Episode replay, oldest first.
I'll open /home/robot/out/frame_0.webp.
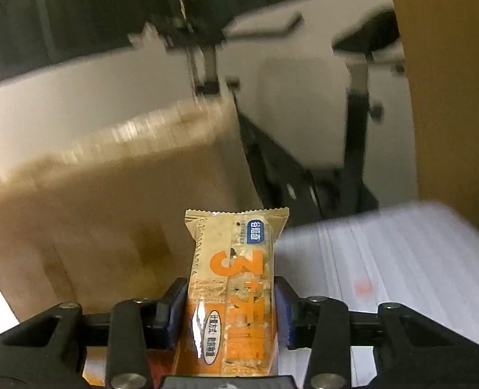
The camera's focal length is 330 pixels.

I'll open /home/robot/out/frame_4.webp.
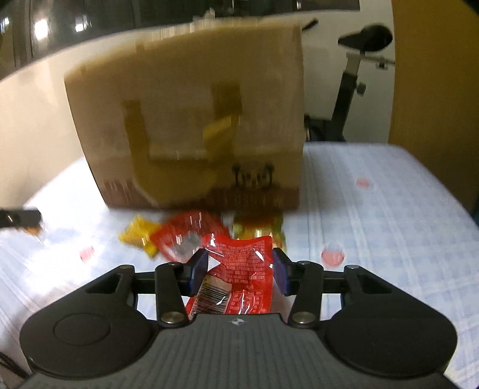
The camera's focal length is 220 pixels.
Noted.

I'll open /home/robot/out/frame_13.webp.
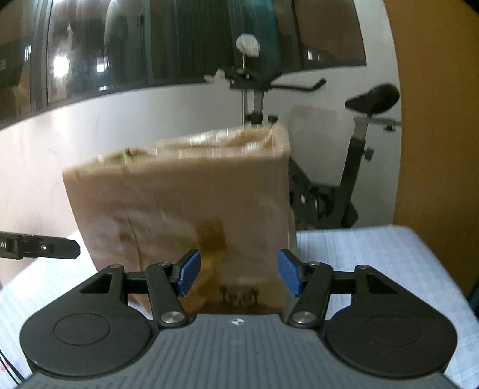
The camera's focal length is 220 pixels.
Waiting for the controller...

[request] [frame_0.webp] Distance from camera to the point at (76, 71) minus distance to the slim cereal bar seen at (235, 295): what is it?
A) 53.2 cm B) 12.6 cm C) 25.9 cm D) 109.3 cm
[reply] D)
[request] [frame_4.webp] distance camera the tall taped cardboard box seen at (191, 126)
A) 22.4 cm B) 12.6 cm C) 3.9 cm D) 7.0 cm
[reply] A)
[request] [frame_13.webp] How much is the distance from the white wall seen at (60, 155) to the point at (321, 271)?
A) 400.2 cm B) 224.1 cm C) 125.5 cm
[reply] C)
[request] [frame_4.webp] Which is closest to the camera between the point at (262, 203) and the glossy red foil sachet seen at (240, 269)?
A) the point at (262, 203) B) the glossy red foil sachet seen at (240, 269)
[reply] B)
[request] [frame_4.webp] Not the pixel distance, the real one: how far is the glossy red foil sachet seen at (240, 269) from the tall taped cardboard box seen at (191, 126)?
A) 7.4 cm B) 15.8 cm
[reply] B)
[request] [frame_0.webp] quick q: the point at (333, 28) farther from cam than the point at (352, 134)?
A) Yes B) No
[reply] A)
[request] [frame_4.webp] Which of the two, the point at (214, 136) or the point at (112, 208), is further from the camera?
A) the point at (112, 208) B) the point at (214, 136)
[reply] A)
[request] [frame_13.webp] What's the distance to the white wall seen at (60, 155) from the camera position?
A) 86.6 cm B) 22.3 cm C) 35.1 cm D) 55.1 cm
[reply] A)
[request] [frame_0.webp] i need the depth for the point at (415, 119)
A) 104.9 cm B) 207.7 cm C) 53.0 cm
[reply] C)
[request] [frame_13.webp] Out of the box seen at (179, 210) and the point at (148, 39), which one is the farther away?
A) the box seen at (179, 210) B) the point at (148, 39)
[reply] B)
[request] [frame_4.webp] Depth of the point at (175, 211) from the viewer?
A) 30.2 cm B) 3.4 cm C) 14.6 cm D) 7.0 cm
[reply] A)
